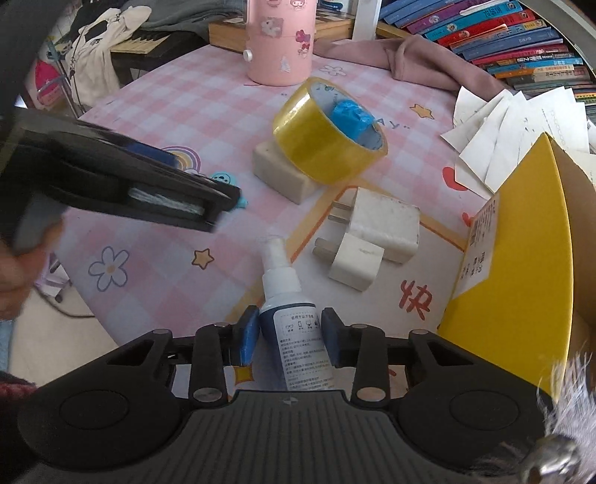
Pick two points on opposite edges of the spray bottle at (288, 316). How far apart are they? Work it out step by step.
Physical span ≈ 2.7 cm
Endpoints: (261, 325), (316, 309)
Span in pixels = sqrt((316 - 261)^2 + (325 - 309)^2) = 57 px
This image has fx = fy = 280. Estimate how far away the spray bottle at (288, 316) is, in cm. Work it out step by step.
Distance = focal length * physical span / span in pixels = 280 * 2.7 / 57 = 13.3 cm
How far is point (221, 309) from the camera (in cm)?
17.6
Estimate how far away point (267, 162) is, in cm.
20.8
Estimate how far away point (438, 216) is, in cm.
22.2
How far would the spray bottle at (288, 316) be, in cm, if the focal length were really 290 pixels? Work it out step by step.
Distance = focal length * physical span / span in pixels = 290 * 2.7 / 57 = 13.7 cm
